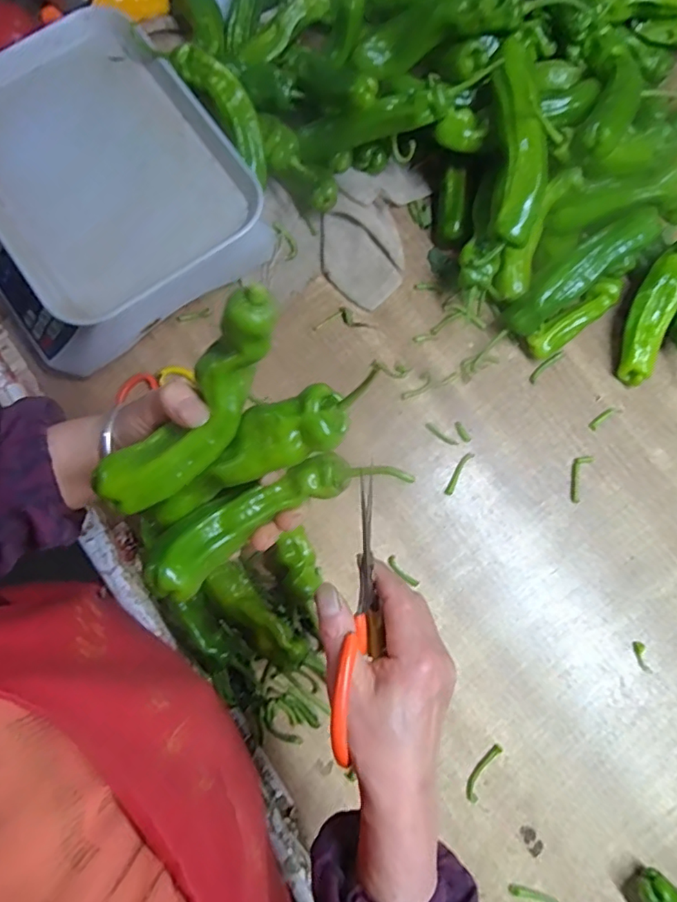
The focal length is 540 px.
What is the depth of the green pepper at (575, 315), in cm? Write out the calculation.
Edge pixels: (529, 355), (623, 279)
Actual span ≈ 12.7 cm
Span in pixels = √((623 − 529)² + (355 − 279)²) = 121 px
Distance = focal length × actual span ÷ span in pixels = 540 × 12.7 ÷ 121 = 56.7 cm
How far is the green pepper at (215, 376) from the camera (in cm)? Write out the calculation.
Edge pixels: (274, 306), (116, 510)
Actual span ≈ 13.7 cm
Span in pixels = √((274 − 116)² + (510 − 306)²) = 258 px
Distance = focal length × actual span ÷ span in pixels = 540 × 13.7 ÷ 258 = 28.7 cm
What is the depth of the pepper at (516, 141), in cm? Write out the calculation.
Edge pixels: (521, 40), (517, 247)
Actual span ≈ 18.7 cm
Span in pixels = √((521 − 517)² + (247 − 40)²) = 207 px
Distance = focal length × actual span ÷ span in pixels = 540 × 18.7 ÷ 207 = 48.8 cm
